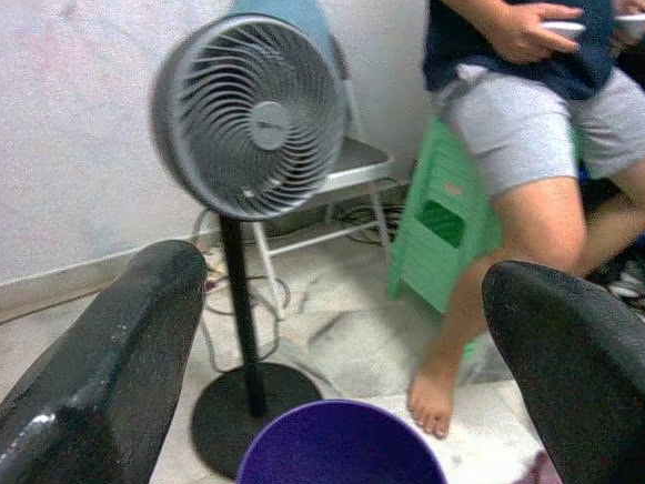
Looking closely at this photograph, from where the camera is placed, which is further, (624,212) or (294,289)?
(294,289)

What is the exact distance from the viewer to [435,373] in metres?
0.962

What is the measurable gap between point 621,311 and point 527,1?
0.894 m

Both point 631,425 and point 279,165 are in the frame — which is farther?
point 279,165

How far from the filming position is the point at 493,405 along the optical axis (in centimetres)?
99.1

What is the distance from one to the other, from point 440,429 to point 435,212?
49.9 centimetres

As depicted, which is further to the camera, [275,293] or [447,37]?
[275,293]

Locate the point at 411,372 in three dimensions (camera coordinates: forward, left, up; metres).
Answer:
(1.067, -0.209, -0.309)

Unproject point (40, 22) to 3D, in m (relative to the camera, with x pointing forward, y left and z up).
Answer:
(1.002, 0.627, 0.488)

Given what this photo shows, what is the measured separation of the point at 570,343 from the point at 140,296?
6.9cm

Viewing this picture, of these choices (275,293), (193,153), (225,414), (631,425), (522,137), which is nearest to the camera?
(631,425)

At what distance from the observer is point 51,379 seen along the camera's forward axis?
56 millimetres

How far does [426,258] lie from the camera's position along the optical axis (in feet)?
3.695

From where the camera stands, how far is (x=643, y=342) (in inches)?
2.53

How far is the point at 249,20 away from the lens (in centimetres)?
52.2

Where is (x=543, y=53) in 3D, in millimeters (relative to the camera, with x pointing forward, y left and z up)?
(771, -376, 320)

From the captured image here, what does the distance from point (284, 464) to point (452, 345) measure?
438mm

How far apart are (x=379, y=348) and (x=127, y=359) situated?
1.109m

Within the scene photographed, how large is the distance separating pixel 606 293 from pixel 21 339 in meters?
1.341

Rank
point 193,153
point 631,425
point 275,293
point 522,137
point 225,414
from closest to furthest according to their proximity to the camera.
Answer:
point 631,425 → point 193,153 → point 522,137 → point 225,414 → point 275,293

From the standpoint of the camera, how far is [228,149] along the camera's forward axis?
21.73 inches

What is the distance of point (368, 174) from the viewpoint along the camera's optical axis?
3.809 ft

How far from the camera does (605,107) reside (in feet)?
2.993
